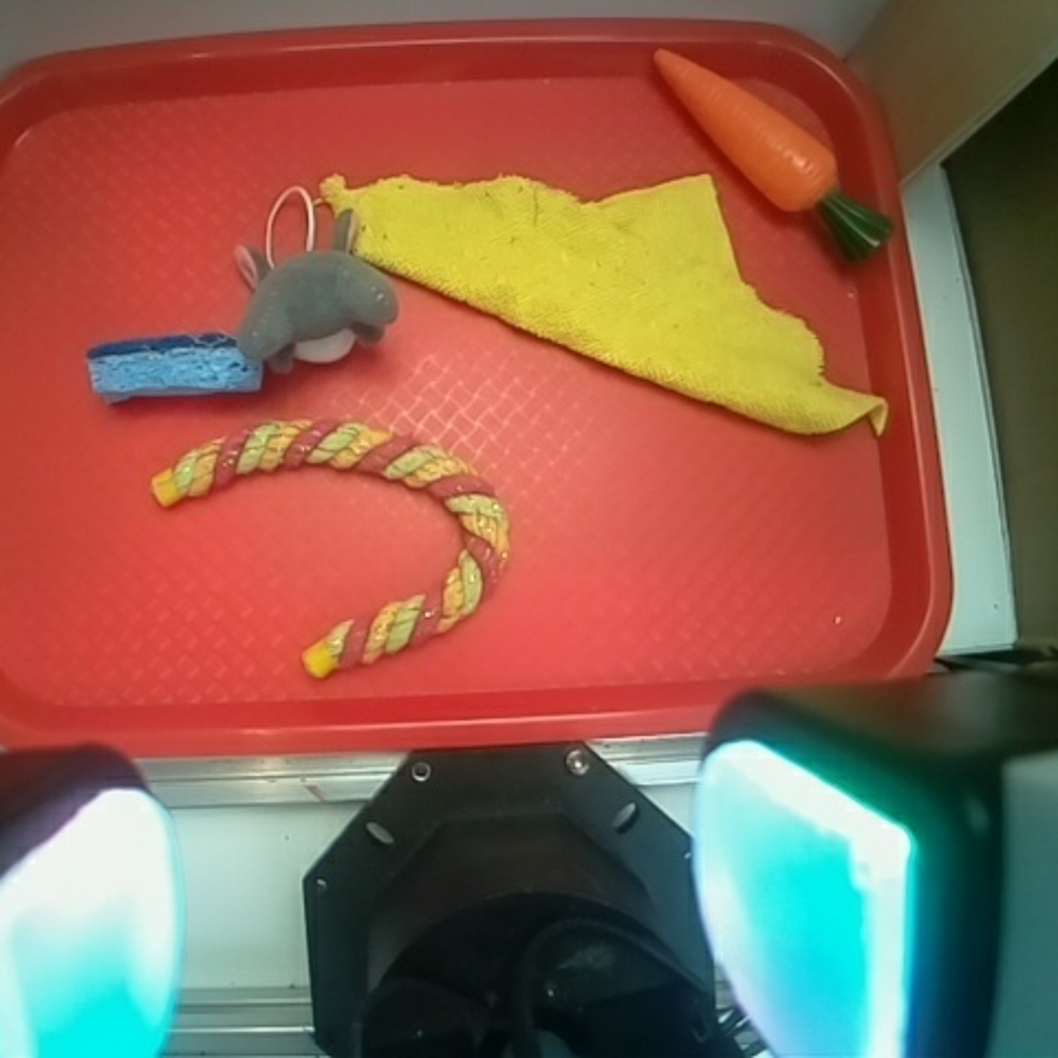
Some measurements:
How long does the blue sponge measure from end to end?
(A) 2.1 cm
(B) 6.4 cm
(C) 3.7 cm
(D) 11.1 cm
(B)
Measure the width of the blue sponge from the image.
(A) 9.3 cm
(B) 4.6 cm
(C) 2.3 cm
(C)
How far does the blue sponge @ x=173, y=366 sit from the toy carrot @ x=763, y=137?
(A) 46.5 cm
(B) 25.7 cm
(B)
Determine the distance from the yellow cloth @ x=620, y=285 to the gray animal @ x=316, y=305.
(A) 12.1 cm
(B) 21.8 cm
(A)
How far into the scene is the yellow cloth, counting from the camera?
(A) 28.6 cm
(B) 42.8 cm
(A)
